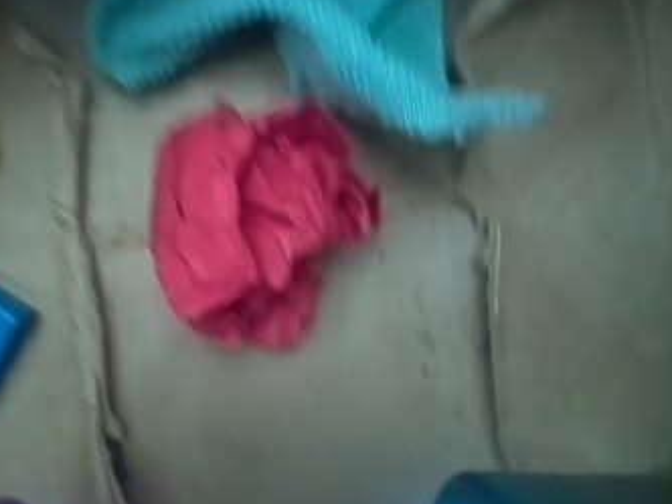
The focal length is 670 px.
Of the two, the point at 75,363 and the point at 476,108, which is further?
the point at 75,363

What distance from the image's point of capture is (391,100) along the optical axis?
14.3 centimetres

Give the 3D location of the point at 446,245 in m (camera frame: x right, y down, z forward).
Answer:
(0.031, -0.002, 0.196)

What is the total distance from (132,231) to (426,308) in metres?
0.085

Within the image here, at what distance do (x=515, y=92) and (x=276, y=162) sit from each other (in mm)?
77

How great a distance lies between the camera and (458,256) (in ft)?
0.644

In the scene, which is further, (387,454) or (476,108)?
(387,454)

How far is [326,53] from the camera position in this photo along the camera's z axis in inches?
5.62

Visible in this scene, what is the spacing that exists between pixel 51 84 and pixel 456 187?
11.4 centimetres

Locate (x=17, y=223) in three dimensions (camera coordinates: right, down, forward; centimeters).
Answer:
(-8.7, -0.9, 17.5)

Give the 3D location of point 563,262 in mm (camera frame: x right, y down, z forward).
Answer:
(63, 3, 198)

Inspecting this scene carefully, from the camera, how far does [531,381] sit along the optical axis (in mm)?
197

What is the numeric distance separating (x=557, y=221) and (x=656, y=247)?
0.028m

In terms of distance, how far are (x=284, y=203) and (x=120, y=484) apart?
0.321 ft

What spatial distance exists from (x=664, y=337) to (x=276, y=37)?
136 millimetres

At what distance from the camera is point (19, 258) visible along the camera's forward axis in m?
0.176

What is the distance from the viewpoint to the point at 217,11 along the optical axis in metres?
0.150

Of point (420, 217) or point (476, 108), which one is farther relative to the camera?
point (420, 217)

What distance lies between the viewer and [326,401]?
192mm

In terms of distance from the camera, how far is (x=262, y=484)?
18.8 centimetres

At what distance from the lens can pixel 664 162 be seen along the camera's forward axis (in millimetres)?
197
